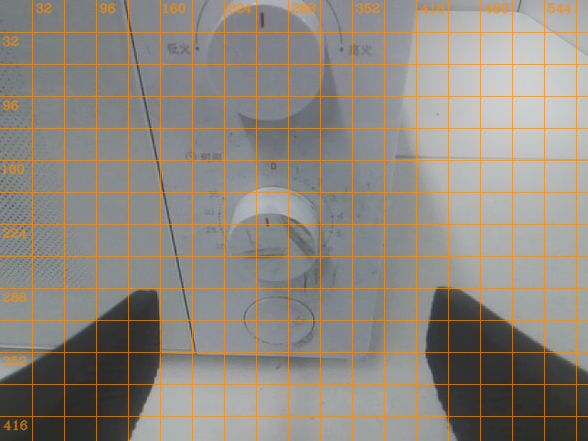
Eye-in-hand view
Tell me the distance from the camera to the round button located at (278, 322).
Somewhere near 232 mm.

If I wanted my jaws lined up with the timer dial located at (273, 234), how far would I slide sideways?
Just about 7 mm left.

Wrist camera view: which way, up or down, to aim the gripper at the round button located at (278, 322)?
The answer is down.

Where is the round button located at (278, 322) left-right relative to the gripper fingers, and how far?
About 6 mm left.

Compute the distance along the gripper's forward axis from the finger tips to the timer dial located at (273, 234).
61 mm ahead.

